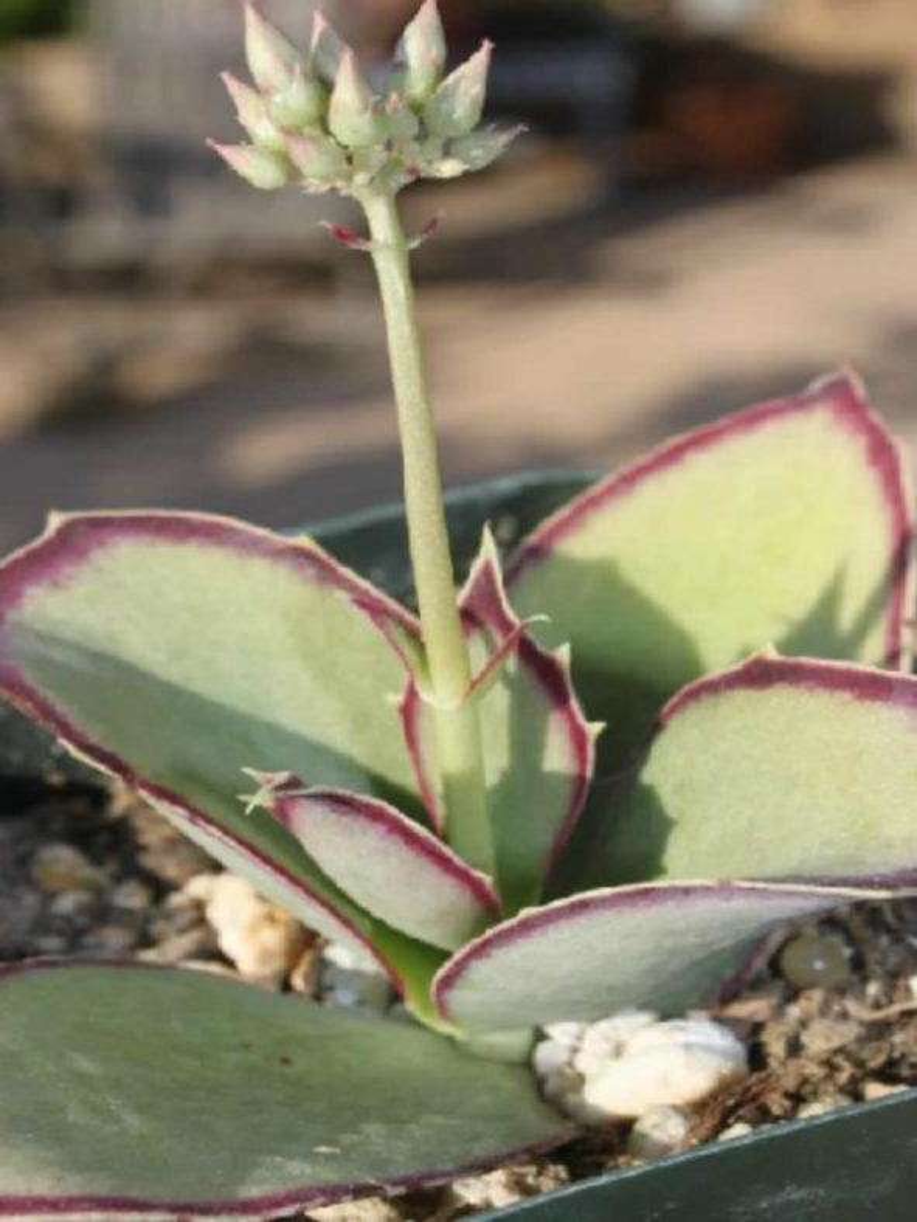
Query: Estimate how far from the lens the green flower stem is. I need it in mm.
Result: 303 millimeters
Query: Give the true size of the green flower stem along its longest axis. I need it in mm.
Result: 63 millimeters
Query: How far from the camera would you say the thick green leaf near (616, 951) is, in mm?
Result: 302 millimeters
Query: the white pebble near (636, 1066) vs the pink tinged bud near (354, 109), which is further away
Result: the white pebble
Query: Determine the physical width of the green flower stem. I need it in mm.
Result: 3 millimeters
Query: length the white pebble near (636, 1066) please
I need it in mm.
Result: 21 millimeters
